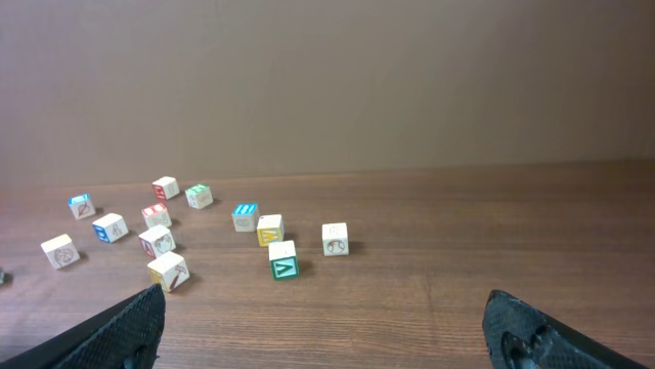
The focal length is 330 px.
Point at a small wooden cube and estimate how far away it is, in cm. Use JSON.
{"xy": [169, 271], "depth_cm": 36.8}
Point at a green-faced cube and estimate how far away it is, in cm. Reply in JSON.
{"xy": [282, 259], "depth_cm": 36.9}
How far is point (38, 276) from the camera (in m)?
0.426
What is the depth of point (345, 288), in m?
0.354
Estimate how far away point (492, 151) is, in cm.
58.7
